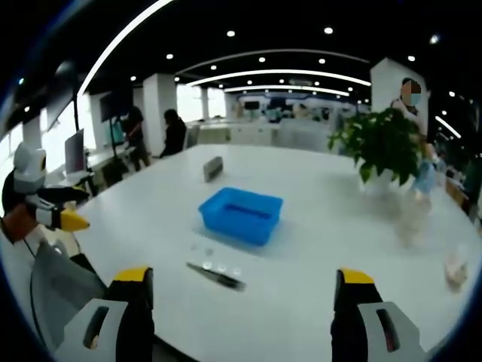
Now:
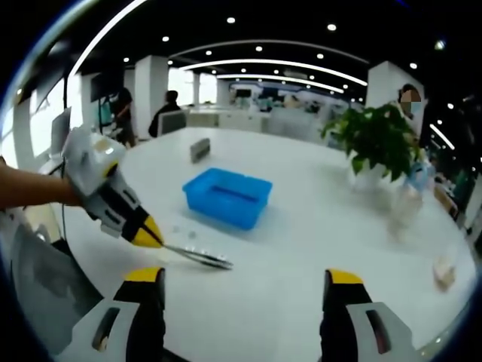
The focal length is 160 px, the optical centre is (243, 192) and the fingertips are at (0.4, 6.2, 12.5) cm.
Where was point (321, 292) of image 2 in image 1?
[333, 293]
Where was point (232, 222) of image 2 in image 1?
[246, 239]
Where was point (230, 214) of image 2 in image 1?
[245, 232]
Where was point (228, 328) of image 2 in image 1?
[242, 337]
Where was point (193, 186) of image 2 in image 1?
[208, 206]
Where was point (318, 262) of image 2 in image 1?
[329, 272]
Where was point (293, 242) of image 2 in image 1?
[304, 255]
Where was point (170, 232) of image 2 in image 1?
[188, 250]
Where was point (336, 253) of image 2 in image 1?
[346, 262]
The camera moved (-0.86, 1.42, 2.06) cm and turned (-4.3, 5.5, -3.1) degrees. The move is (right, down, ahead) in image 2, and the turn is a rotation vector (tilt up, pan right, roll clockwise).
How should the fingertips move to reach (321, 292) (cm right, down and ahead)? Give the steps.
Same point in image 1: (333, 293)
Lens distortion: too large to triangulate
Depth ≈ 19.3 cm
Right of the camera ≈ 12.4 cm
Down from the camera ≈ 15.9 cm
Offset = (right, down, depth) − fingertips = (12.4, 15.9, 19.3) − (0.4, 6.2, 12.5) = (12.0, 9.7, 6.8) cm
Between the fingers? no
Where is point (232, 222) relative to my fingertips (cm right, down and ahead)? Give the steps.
Same point in image 1: (246, 239)
Lens distortion: small
With the camera's turn undone = (246, 239) rotated by (4.3, -5.5, 3.1) degrees = (229, 226)
Parallax in y = 226 − 222 = 4 px, too small to triangulate
Depth ≈ 31.0 cm
Right of the camera = (x − centre x) × depth ÷ focal length = (232 − 243) × 31.0 ÷ 160 = -2.1 cm
Down from the camera = (y − centre y) × depth ÷ focal length = (222 − 192) × 31.0 ÷ 160 = 5.8 cm
Offset = (right, down, depth) − fingertips = (-2.1, 5.8, 31.0) − (0.4, 6.2, 12.5) = (-2.5, -0.4, 18.5) cm
Between the fingers? no
